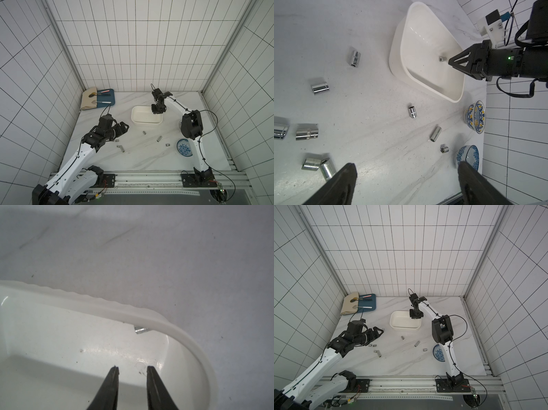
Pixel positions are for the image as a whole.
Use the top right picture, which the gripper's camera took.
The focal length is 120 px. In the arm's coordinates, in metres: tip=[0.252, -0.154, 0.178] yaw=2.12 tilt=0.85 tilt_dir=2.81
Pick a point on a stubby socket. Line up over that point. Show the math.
Stubby socket: pixel (311, 164)
Where the gripper would land: (343, 130)
Offset right in the picture ~ -0.046 m
Offset up in the picture ~ -0.040 m
Picture right, in the arm's axes = (cos(yaw), sin(yaw)) = (cos(2.12), sin(2.12)) = (-0.522, 0.853)
Picture up, in the arm's axes = (-sin(yaw), cos(yaw)) = (-0.853, -0.522)
Move = offset right * picture right + offset up * picture up = -0.046 * (-0.522, 0.853) + (-0.040) * (-0.853, -0.522) = (0.058, -0.018) m
Target = tip + move = (0.252, -0.154) + (0.058, -0.018) = (0.310, -0.172) m
Length of the move = sqrt(0.058**2 + (-0.018)**2) = 0.061 m
Already lined up (within 0.02 m)? 0.061 >= 0.02, so no
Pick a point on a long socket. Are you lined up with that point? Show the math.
Long socket: pixel (327, 169)
Where the gripper would land: (343, 130)
Offset right in the picture ~ -0.026 m
Offset up in the picture ~ -0.053 m
Picture right, in the arm's axes = (cos(yaw), sin(yaw)) = (cos(2.12), sin(2.12)) = (-0.522, 0.853)
Picture up, in the arm's axes = (-sin(yaw), cos(yaw)) = (-0.853, -0.522)
Move = offset right * picture right + offset up * picture up = -0.026 * (-0.522, 0.853) + (-0.053) * (-0.853, -0.522) = (0.059, 0.005) m
Target = tip + move = (0.252, -0.154) + (0.059, 0.005) = (0.311, -0.149) m
Length of the move = sqrt(0.059**2 + 0.005**2) = 0.059 m
Lined up (within 0.02 m)? 0.059 >= 0.02, so no
